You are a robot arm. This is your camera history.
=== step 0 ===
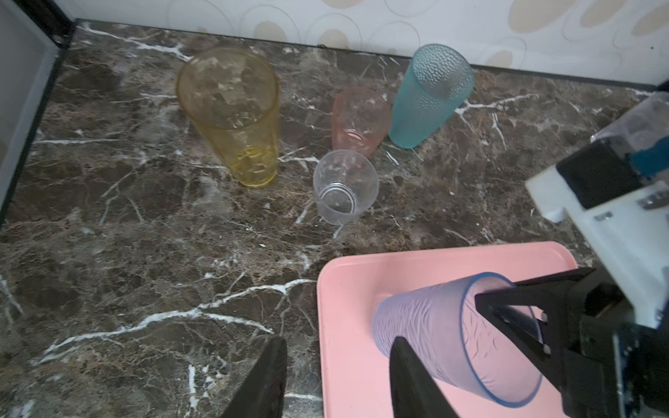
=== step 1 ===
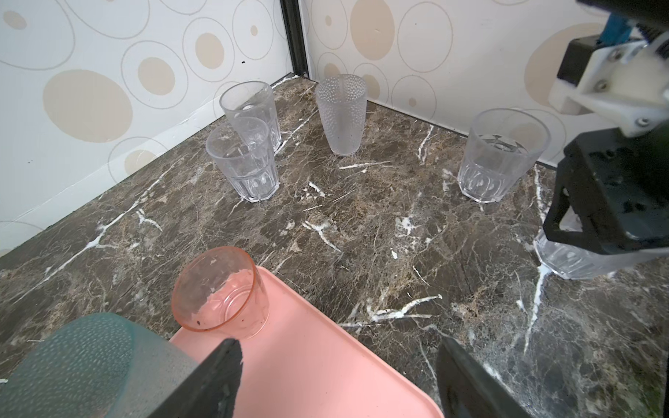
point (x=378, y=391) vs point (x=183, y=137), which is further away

point (x=183, y=137)

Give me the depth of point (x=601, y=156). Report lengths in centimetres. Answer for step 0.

13

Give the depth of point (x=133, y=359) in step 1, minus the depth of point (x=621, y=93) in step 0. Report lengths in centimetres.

-35

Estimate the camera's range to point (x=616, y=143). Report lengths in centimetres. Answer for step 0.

13

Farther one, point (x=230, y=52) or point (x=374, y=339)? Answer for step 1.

point (x=230, y=52)

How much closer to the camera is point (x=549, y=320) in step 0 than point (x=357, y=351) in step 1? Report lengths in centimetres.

9

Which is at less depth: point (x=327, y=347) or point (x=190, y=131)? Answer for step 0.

point (x=327, y=347)

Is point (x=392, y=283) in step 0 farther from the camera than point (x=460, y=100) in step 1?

No.

